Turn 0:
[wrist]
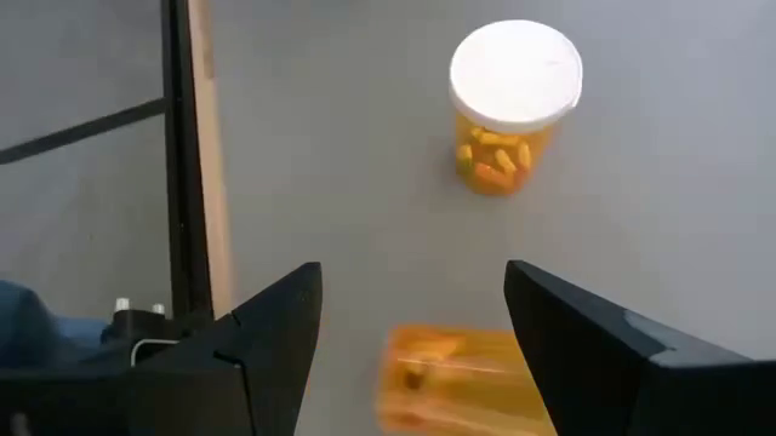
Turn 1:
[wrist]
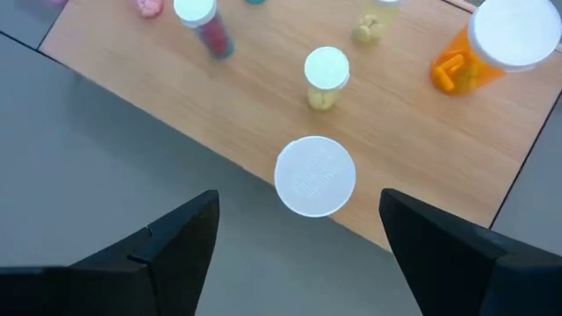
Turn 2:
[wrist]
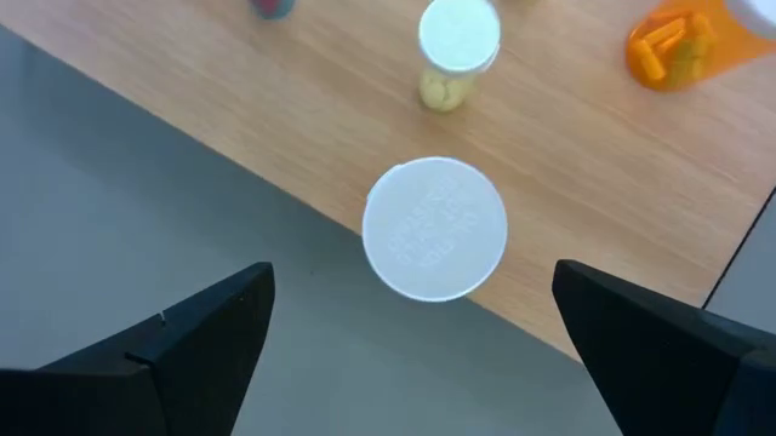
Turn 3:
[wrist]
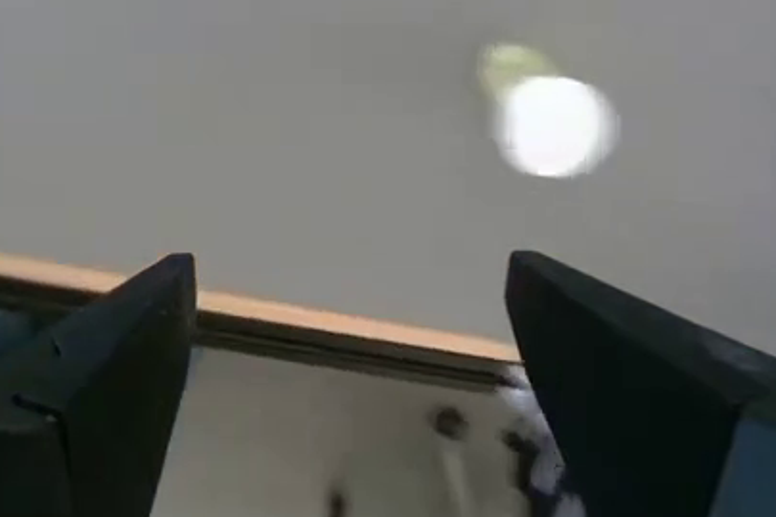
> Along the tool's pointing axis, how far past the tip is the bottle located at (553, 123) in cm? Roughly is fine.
6cm
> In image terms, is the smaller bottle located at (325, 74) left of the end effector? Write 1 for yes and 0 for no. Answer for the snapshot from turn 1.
0
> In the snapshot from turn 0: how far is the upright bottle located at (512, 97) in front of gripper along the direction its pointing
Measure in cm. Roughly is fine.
4cm
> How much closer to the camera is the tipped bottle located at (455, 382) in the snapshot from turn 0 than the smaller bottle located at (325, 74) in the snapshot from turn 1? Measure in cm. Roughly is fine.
3cm
